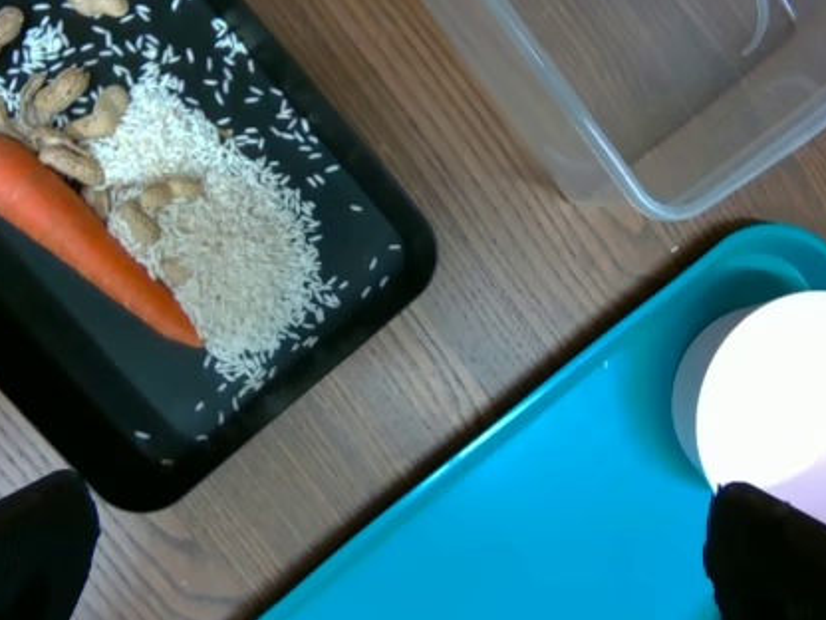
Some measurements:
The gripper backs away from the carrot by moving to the right.
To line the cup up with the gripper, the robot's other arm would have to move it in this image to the left.
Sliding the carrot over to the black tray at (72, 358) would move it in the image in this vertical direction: down.
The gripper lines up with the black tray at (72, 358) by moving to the left.
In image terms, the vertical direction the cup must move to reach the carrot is up.
